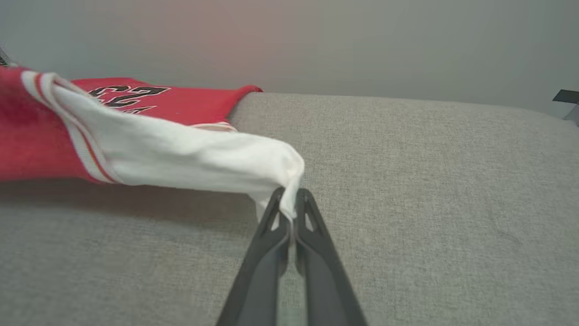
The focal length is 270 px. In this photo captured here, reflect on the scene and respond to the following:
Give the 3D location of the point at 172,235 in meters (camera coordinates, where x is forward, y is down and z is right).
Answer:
(0.178, 0.049, -0.079)

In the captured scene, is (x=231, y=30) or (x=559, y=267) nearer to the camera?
(x=559, y=267)

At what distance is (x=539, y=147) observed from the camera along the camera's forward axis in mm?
237

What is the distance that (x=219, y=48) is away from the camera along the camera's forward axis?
0.47 m

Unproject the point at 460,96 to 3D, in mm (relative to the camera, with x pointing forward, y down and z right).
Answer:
(431, -105, 270)

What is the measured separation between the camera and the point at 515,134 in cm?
24.8

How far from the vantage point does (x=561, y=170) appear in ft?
0.71

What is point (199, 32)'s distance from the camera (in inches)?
17.80

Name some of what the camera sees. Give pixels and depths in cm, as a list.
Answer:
- plain wall (316, 28): 40.4 cm
- dark taped panel (575, 97): 39.0 cm

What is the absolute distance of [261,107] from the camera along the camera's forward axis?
0.28 metres

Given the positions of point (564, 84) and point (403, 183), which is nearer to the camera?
point (403, 183)

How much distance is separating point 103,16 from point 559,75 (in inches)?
28.57

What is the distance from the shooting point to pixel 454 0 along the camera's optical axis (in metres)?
0.34

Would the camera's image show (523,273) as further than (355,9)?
No

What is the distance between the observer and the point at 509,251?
0.17 m

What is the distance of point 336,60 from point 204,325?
40.6 centimetres

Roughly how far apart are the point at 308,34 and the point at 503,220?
0.35 m

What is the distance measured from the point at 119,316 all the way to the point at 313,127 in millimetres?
200
